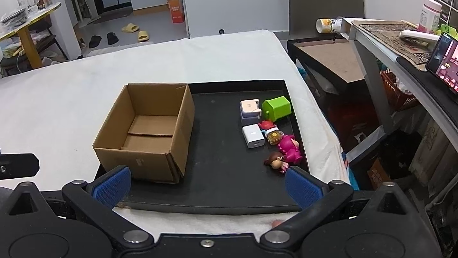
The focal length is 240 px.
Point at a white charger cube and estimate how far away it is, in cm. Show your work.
Pixel: (252, 136)
Edge pixels: (250, 125), (257, 147)
Span in pixels = √((257 - 250)² + (147 - 125)²) = 23 px
True span ≈ 5.1 cm
Depth = focal length × true span / span in pixels = 240 × 5.1 / 23 = 53.2 cm
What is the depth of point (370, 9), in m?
0.858
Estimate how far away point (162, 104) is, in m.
0.576
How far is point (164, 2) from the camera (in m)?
2.875
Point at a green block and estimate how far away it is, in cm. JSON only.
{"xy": [277, 108], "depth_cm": 51.1}
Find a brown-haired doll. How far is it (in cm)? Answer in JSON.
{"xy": [276, 162], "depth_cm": 42.9}
